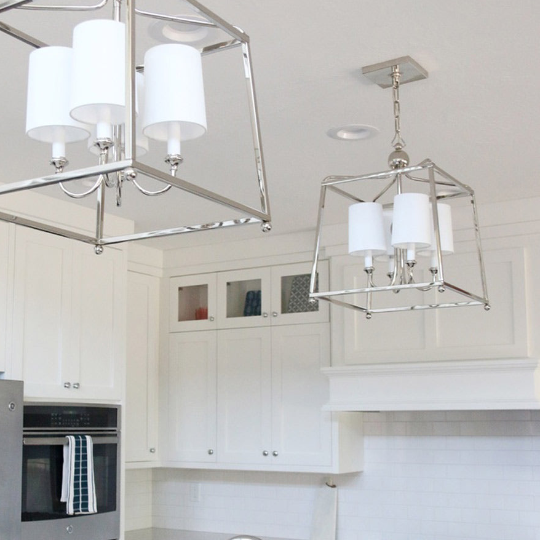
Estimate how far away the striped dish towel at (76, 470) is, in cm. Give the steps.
Edge pixels: (74, 435), (79, 515)
Real span ≈ 34.9 cm
Apparent span = √((79 - 74)² + (515 - 435)²) = 80 px
Focal length ≈ 860 px
Distance = focal length · real span / apparent span = 860 · 34.9 / 80 = 375.2 cm
